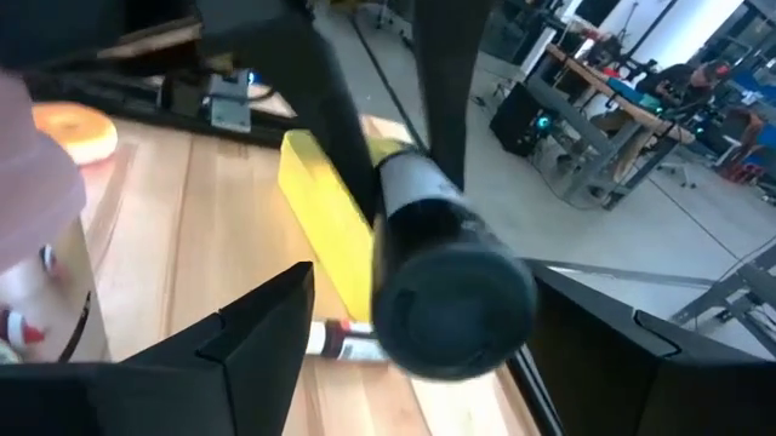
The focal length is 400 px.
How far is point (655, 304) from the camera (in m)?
2.563
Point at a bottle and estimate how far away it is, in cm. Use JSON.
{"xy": [454, 286], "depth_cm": 7.7}
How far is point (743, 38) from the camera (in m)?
3.823
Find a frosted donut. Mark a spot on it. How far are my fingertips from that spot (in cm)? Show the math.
Where the fingertips would meet: pixel (423, 281), depth ≈ 10.9 cm
Frosted donut: pixel (74, 122), depth ≈ 40.9 cm
Forward = object depth − fingertip depth = 40.9 − 10.9 = 30.0 cm
Right of the fingertips ≈ -33.6 cm
Down from the fingertips ≈ -11.4 cm
Straight-line distance = √(forward² + right² + down²) = √(30.0² + (-33.6)² + (-11.4)²) = 46.5 cm
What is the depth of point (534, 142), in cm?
353.4
